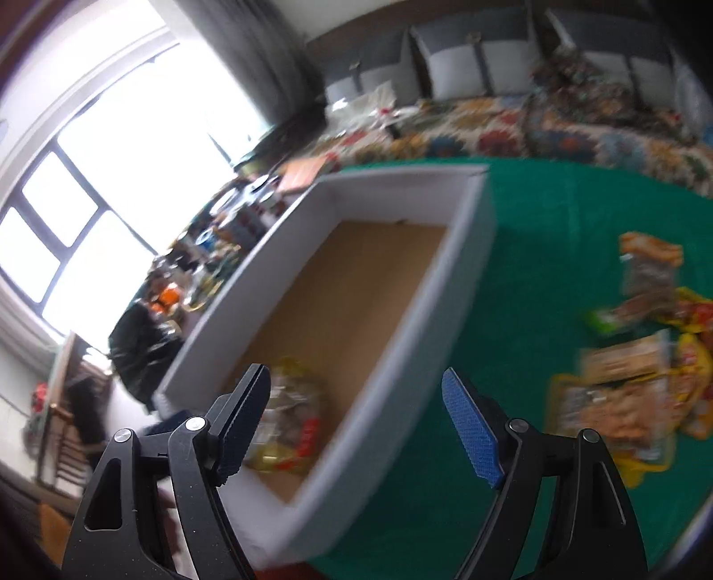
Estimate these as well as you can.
Operator: Any idea how far pixel column 383, row 64 is from the green cloth @ column 535, row 250?
Robot: around 47.1in
Operator: Tell me: pixel column 147, row 206 or the green cloth @ column 535, row 250, which is nearer the camera?
Robot: the green cloth @ column 535, row 250
Operator: So how far is pixel column 147, row 206 from pixel column 536, row 236?
Robot: around 126.9in
Operator: Judging from the image, how far is pixel column 201, row 462 from pixel column 134, row 205?
Robot: around 125.8in
Operator: I'm checking: pixel column 201, row 462 further than 1in from the camera?
Robot: yes
Operator: Need depth of pixel column 536, row 236 from the camera.
Robot: around 11.9in
